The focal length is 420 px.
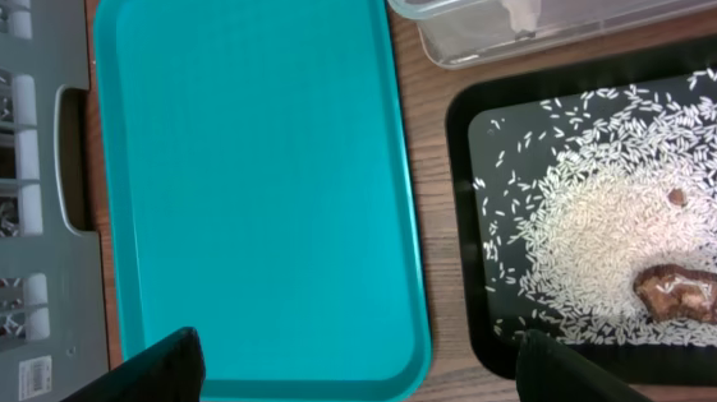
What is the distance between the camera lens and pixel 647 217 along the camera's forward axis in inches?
10.18

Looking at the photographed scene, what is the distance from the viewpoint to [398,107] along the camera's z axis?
306mm

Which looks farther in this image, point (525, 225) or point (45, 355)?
point (45, 355)

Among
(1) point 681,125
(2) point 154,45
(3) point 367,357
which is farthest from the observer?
(2) point 154,45

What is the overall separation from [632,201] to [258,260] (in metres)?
0.28

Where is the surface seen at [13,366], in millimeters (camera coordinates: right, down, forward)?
(-296, 143, 352)

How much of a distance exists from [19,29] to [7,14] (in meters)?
0.01

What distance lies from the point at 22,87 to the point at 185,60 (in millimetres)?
154

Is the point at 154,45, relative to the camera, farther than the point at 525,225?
Yes

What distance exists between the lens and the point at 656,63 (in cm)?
24.6

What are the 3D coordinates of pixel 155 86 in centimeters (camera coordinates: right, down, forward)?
(-20.1, -11.4, 40.7)

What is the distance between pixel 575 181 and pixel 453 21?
13.5 centimetres

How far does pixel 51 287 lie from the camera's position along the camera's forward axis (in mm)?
387

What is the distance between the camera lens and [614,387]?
0.217 feet

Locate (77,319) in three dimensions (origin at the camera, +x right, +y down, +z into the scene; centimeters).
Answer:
(-27.6, 11.7, 40.4)

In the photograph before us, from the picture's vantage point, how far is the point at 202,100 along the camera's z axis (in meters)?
0.39

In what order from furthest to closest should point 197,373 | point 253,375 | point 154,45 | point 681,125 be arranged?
point 154,45, point 253,375, point 681,125, point 197,373

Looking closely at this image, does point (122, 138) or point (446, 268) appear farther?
point (122, 138)

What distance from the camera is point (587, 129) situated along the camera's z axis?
0.27 meters

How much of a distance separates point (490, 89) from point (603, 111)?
7.4 centimetres

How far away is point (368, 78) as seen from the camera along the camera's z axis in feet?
1.07

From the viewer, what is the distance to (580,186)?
0.27 meters

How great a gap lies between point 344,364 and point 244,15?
31.4 cm
